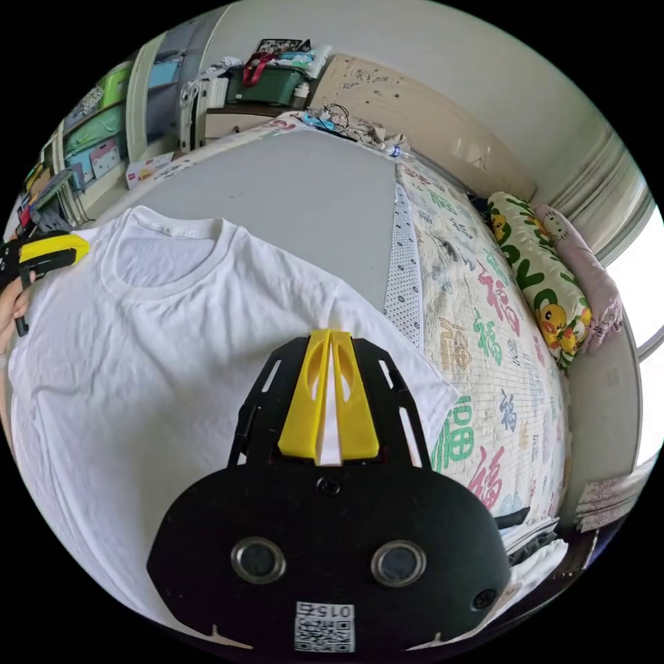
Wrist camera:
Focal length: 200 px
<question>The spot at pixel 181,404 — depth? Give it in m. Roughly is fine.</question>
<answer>0.18 metres.</answer>
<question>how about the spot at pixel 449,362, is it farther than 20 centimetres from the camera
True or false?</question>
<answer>True.</answer>
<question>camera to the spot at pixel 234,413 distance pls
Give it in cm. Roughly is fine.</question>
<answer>20 centimetres.</answer>
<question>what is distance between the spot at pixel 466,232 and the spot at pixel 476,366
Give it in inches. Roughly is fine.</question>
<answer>31 inches.</answer>
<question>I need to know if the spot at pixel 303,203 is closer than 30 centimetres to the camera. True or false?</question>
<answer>False.</answer>
